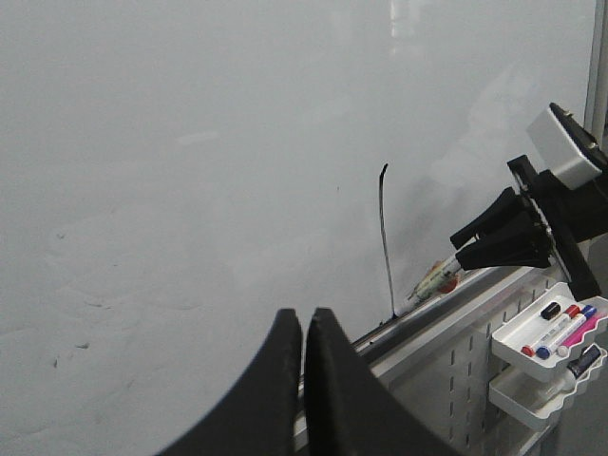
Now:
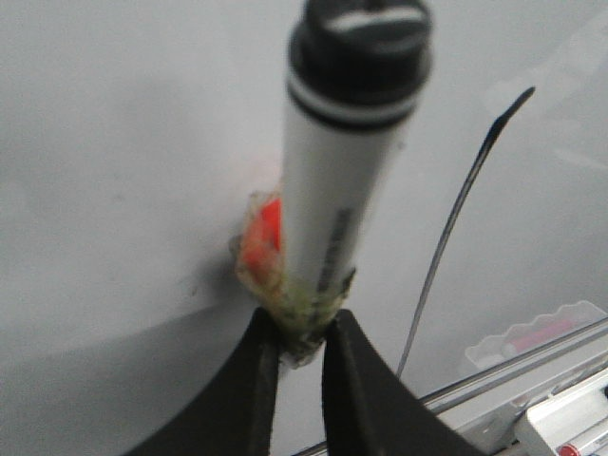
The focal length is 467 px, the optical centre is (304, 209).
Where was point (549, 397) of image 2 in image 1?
[503, 324]
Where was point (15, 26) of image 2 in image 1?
[268, 189]
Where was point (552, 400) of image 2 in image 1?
[507, 325]
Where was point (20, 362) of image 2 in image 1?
[271, 283]
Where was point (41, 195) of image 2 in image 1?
[273, 227]
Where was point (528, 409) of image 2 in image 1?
[492, 334]
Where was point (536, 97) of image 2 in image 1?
[389, 165]
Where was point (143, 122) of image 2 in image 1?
[291, 203]
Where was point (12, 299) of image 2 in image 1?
[269, 260]
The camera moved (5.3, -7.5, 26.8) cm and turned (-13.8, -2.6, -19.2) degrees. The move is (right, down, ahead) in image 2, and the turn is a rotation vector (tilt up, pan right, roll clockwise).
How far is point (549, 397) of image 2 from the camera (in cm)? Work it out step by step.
Match in image 1: (503, 324)
Lens distortion: small
With the camera's turn undone = (503, 324) rotated by (13.8, 2.6, 19.2) degrees = (489, 273)
Disparity in y = 273 - 397 = -124 px
Pixels from centre = 273 - 209 = 64 px
Depth = (focal length * move down - pixels from centre * move ahead) / disparity = (467 * (-7.5) - 64 * 26.8) / (-124) = (-3502.5 - 1715.2) / (-124) = -5217.7 / (-124) = 42.1 cm
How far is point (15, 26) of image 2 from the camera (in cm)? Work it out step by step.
Match in image 1: (268, 189)
Lens distortion: small
With the camera's turn undone = (268, 189) rotated by (13.8, 2.6, 19.2) degrees = (316, 67)
Disparity in x = 316 - 15 = 301 px
Pixels from centre = 316 - 304 = 12 px
Depth = (focal length * move right - pixels from centre * move ahead) / disparity = (467 * 5.3 - 12 * 26.8) / 301 = (2475.1 - 321.6) / 301 = 2153.5 / 301 = 7.2 cm
